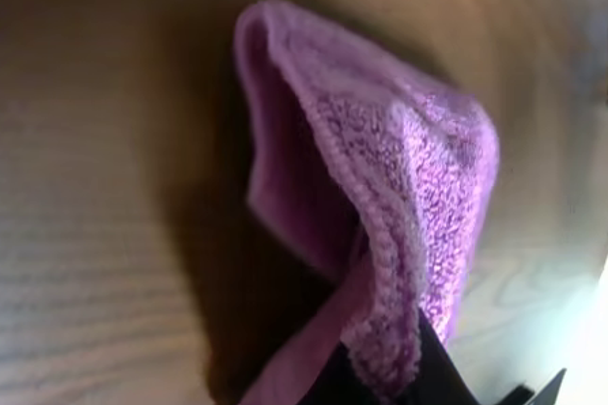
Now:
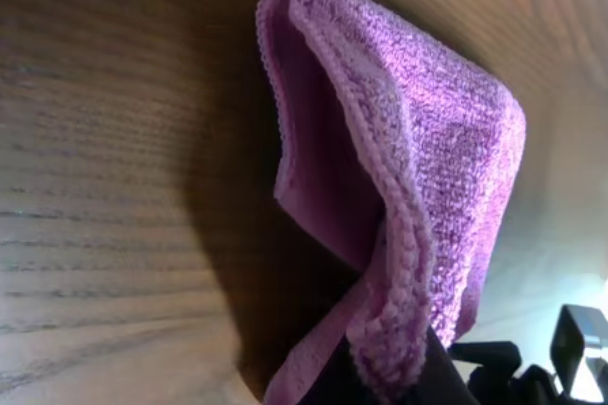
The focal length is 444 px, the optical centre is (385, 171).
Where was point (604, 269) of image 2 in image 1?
[595, 270]
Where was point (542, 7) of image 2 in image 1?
[497, 15]
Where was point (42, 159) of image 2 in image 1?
out of view
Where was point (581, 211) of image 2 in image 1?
[565, 213]
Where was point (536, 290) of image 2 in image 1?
[525, 296]
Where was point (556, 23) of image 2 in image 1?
[515, 30]
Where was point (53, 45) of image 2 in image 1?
out of view
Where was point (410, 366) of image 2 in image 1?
on the gripper
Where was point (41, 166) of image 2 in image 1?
out of view
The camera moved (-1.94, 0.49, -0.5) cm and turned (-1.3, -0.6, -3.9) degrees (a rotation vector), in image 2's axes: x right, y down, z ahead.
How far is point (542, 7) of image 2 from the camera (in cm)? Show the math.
In image 1: (497, 15)
Lens distortion: small
Without the rotation = (497, 15) rotated by (1.3, 0.6, 3.9) degrees = (514, 11)
Parallax in x = 514 - 542 = -28 px
Pixels from centre = 514 - 385 = 129 px
Depth = (focal length * move right - pixels from centre * move ahead) / parallax = (444 * (-1.94) - 129 * (-0.5)) / (-28) = (-861.36 - (-64.5)) / (-28) = -796.86 / (-28) = 28.5 cm
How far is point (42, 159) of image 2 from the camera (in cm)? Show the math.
In image 1: out of view, so can't triangulate
Depth by eye: about 10.9 cm
